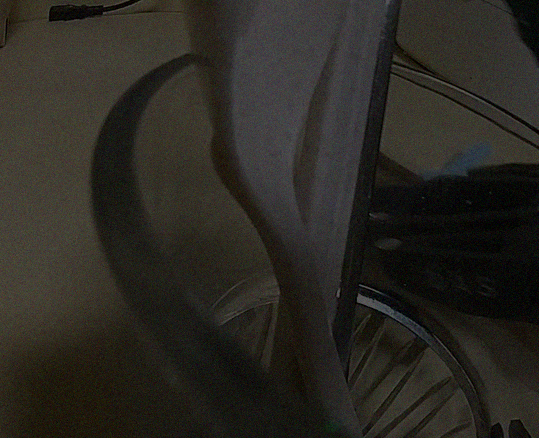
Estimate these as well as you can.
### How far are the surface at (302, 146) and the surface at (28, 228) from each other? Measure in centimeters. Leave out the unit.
15.9

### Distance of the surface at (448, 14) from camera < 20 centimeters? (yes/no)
no

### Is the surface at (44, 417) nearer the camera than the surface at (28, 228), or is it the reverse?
surface at (44, 417)

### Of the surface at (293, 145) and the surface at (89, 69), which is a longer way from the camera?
surface at (89, 69)

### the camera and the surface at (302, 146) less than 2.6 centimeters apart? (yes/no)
no

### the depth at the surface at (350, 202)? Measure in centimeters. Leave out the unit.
7.3

